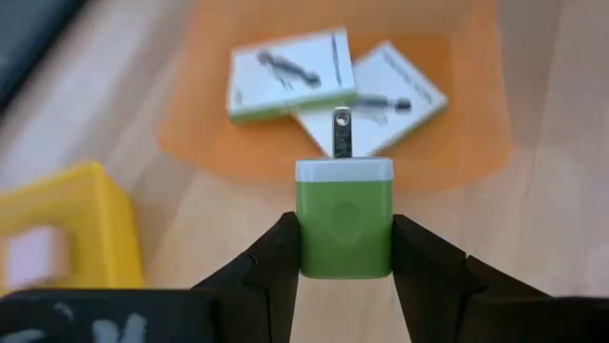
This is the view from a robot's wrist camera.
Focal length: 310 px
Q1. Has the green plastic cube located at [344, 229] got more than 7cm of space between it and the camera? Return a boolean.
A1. true

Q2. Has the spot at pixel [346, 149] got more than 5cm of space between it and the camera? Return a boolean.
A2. true

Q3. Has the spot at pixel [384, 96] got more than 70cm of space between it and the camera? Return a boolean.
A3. false

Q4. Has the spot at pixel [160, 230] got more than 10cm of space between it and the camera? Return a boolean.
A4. true

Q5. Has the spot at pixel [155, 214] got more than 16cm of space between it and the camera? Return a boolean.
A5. true

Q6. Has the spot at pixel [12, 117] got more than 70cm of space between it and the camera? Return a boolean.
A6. false

